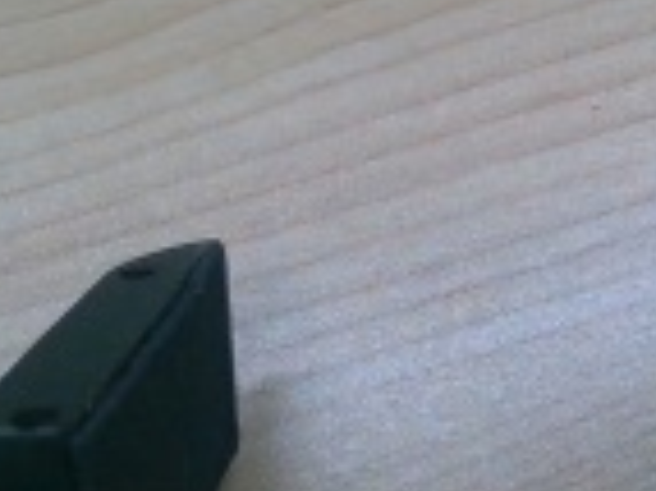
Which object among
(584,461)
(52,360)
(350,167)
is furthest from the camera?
(350,167)

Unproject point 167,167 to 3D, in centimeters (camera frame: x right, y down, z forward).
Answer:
(-2.0, -1.0, 12.9)

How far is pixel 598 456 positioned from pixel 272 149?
56 millimetres

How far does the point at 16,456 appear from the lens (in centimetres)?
6.6

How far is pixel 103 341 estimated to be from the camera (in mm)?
77

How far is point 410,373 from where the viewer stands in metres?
0.11

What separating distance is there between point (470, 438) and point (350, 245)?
0.03m

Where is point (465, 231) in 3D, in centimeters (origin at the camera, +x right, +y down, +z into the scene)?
(1.7, -0.2, 12.1)

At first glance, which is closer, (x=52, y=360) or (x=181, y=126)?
(x=52, y=360)

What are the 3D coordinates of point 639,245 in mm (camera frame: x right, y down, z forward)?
(38, 0, 118)

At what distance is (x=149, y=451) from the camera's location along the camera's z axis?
0.248ft

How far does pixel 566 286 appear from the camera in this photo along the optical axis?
116mm

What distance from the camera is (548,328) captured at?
0.373 ft

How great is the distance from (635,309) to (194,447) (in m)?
0.06

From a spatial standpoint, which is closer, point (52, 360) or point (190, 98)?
point (52, 360)

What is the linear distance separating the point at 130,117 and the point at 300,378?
0.143ft

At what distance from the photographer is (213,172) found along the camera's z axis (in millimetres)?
129

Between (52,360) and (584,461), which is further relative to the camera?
(584,461)

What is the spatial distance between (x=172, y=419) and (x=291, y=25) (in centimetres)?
7.4

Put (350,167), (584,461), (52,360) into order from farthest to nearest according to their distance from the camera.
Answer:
1. (350,167)
2. (584,461)
3. (52,360)

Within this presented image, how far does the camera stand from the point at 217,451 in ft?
0.32

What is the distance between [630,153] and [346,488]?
0.181 ft

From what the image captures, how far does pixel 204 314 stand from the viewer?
0.285 feet
